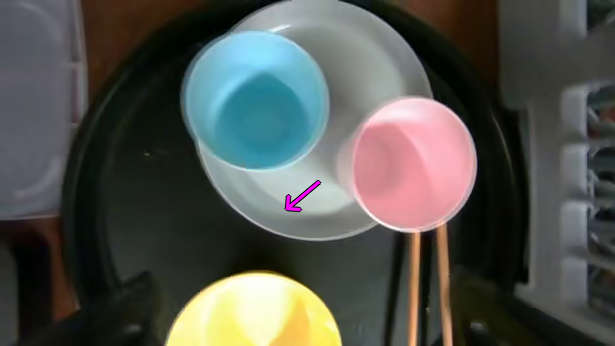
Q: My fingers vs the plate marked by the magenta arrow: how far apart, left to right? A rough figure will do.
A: left 16 millimeters
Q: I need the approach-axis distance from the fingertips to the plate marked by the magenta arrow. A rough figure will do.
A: approx. 146 millimeters
